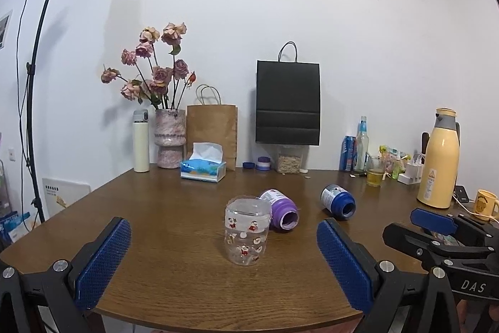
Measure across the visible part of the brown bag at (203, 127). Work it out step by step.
True span ≈ 21.2 cm
Edges: (186, 127), (236, 127)
Apparent span = 236 - 186 = 50 px
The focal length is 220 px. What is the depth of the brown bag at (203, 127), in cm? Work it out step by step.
Distance = focal length · true span / apparent span = 220 · 21.2 / 50 = 93.3 cm
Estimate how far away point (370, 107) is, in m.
0.91
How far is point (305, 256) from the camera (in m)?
0.32
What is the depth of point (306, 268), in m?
0.29
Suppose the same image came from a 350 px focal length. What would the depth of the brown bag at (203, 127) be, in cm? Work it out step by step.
Distance = focal length · true span / apparent span = 350 · 21.2 / 50 = 148.4 cm
